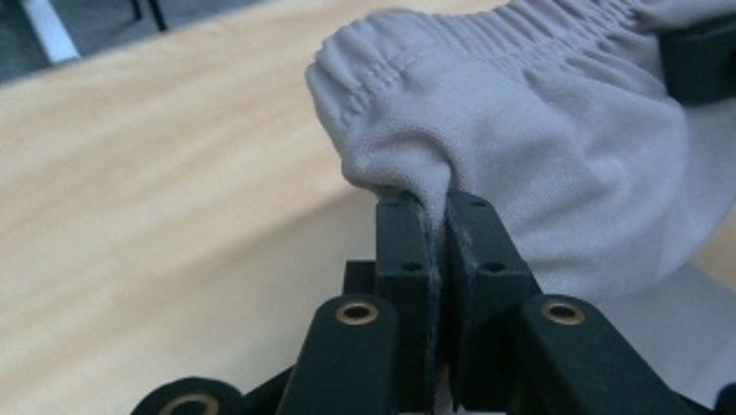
### What is the Euclidean distance between the spot at pixel <460, 300> and the pants at <542, 149>?
A. 5.5 centimeters
B. 8.6 centimeters
A

### What is the Euclidean distance between the spot at pixel <576, 165> and the spot at pixel <133, 214>?
A. 15.6 centimeters
B. 22.6 centimeters
B

### What is the Euclidean distance between the spot at pixel <514, 399> and the spot at pixel <356, 346>?
A. 1.7 centimeters
B. 1.0 centimeters
C. 2.8 centimeters
D. 0.6 centimeters
C

### What is the Euclidean distance between the spot at pixel <107, 56> and the spot at pixel <170, 24>?
A. 206.8 centimeters
B. 129.0 centimeters
B

### What distance is the pants at <542, 149> from the camera at?
A. 5.6 centimeters
B. 11.9 centimeters
B

### Can you tell how far the spot at pixel <107, 56> is from the camera?
A. 118.9 centimeters
B. 65.0 centimeters
C. 35.6 centimeters
C

### Does the spot at pixel <460, 300> appear closer to the camera than the spot at pixel <576, 165> in this picture?
A. Yes
B. No
A

